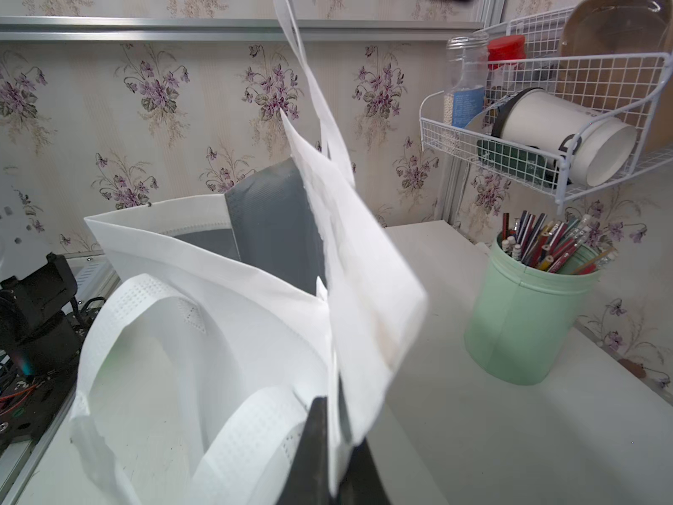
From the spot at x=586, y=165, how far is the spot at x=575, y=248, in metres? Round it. About 0.09 metres.
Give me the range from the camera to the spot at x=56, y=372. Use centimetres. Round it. About 35 centimetres.
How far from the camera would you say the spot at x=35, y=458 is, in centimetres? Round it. About 29 centimetres.
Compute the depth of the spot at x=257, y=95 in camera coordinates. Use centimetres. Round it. About 57 centimetres.
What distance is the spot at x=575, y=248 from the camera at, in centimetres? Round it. About 34 centimetres.
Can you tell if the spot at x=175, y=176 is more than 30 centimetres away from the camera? Yes.
